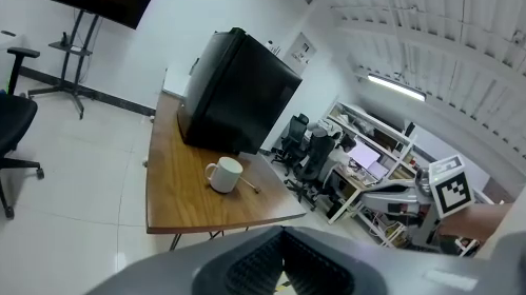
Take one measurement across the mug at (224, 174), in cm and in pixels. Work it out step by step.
True span ~ 10.1 cm
Edge pixels: (217, 161), (233, 189)
Apparent span = sqrt((233 - 217)**2 + (189 - 161)**2) = 32 px
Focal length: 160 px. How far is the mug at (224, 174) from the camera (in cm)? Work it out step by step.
Distance from the camera = focal length * true span / apparent span = 160 * 10.1 / 32 = 50.5 cm
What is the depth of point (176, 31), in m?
1.448
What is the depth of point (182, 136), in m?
0.605
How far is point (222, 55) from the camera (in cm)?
49.8
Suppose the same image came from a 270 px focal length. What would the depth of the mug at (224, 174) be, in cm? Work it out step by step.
Distance from the camera = focal length * true span / apparent span = 270 * 10.1 / 32 = 85.2 cm
